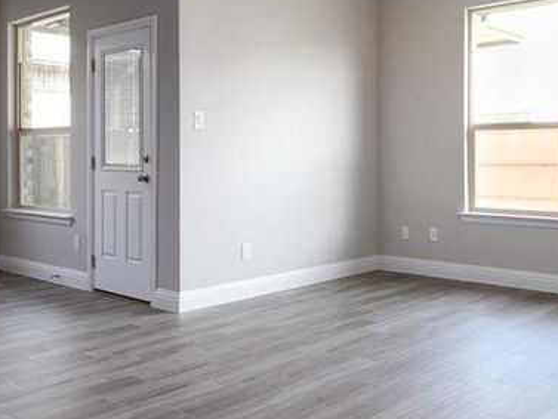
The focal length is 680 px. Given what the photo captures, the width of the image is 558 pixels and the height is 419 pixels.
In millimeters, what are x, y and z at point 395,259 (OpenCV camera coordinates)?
(1131, 484, 6357)

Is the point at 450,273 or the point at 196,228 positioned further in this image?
the point at 450,273

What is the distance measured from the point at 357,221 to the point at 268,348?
2.67 metres

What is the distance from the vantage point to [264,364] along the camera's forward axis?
11.6 feet

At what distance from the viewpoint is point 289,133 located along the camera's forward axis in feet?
18.6

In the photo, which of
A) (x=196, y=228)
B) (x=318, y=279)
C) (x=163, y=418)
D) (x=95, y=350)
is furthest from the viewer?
(x=318, y=279)

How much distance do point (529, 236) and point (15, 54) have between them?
500cm

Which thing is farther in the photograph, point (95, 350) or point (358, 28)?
point (358, 28)

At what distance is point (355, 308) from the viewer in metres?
4.81

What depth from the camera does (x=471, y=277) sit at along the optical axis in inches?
226

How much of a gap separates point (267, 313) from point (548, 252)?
7.63 ft

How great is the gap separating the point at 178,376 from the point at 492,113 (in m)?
3.70

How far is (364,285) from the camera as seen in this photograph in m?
5.72

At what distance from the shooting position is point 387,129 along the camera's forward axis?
6.42m

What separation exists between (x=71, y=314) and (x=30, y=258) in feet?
6.01

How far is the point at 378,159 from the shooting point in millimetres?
6481

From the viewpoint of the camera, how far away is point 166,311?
4.91m

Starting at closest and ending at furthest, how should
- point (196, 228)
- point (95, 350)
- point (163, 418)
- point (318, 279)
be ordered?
point (163, 418)
point (95, 350)
point (196, 228)
point (318, 279)

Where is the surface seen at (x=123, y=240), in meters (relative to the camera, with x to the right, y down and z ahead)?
(-1.16, 0.25, 5.39)

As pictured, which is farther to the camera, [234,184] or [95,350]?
[234,184]

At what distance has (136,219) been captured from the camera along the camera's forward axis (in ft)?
17.2

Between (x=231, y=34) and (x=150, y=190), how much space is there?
1307 millimetres

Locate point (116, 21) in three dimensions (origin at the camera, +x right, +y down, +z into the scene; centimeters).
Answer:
(-121, -142, 544)
